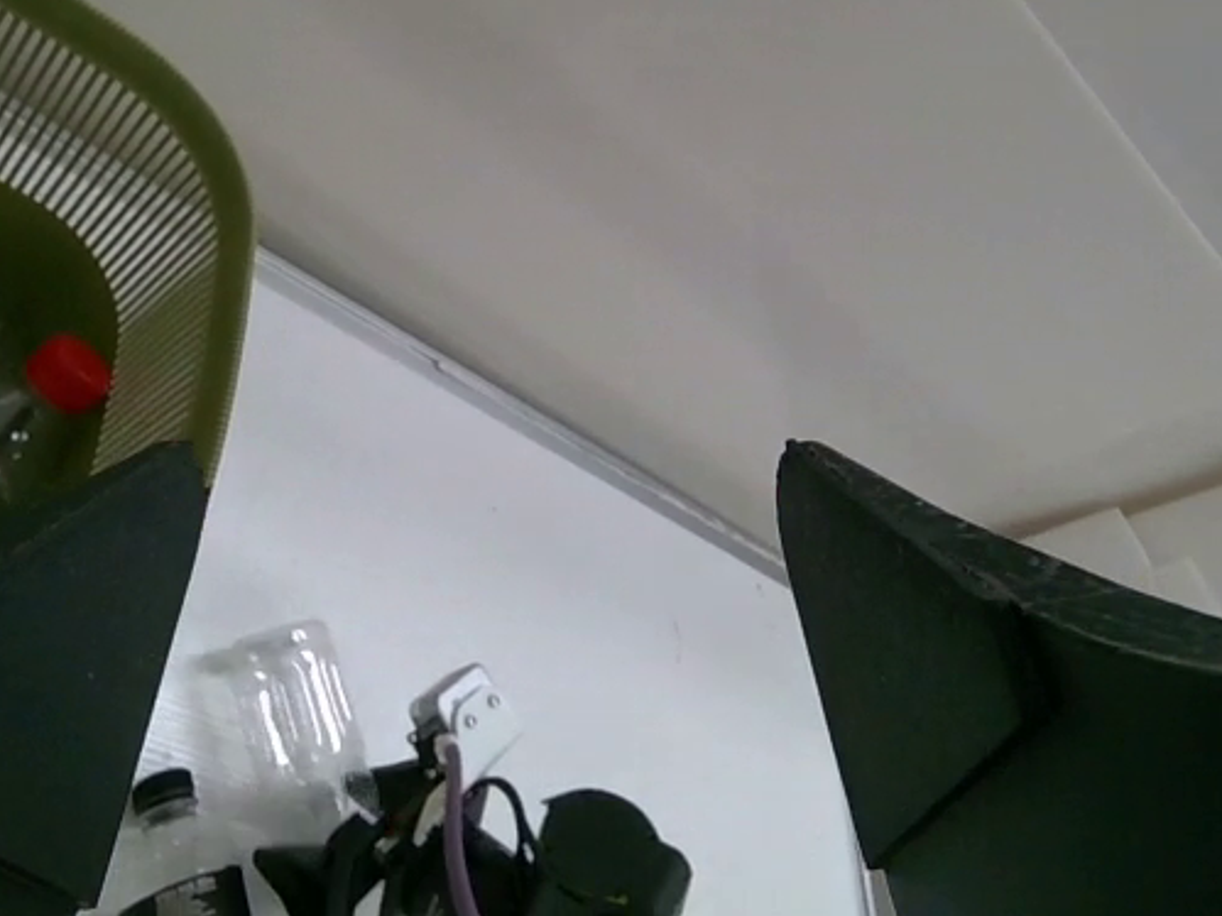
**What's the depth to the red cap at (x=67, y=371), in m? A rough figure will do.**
0.39 meters or so.

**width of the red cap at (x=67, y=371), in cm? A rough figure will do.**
It measures about 3 centimeters.

